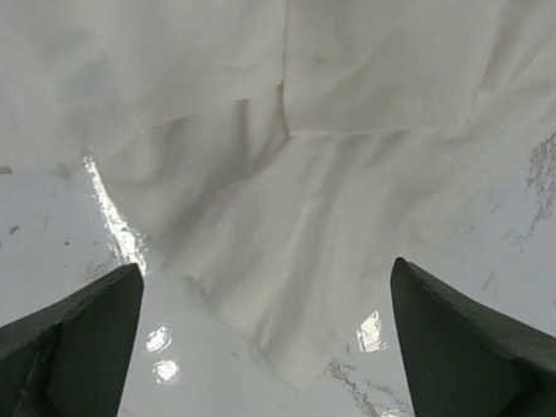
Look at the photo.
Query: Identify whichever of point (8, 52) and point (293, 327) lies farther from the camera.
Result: point (293, 327)
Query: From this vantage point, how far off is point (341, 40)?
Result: 10.2 inches
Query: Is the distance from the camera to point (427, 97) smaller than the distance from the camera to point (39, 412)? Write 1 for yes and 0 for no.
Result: 0
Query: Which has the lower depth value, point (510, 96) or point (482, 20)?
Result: point (482, 20)
